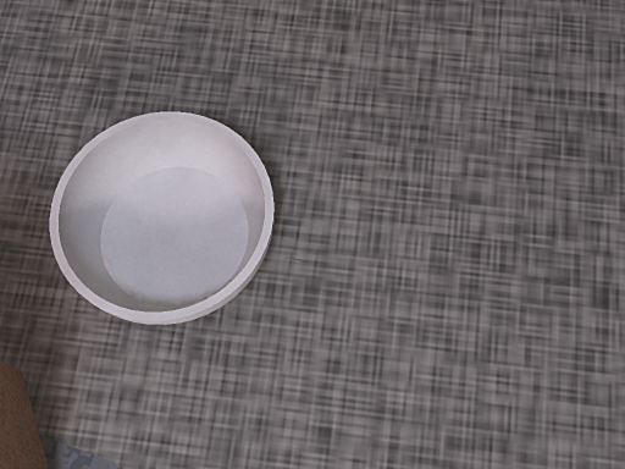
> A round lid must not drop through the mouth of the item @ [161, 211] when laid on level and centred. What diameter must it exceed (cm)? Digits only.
10.7
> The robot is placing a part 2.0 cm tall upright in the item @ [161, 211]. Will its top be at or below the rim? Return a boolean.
True
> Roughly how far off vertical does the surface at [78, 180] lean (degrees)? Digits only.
8
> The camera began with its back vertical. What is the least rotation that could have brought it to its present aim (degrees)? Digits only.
70
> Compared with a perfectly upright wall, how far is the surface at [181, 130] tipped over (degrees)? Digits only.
10
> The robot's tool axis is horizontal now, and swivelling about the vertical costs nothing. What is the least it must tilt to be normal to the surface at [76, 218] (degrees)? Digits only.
19
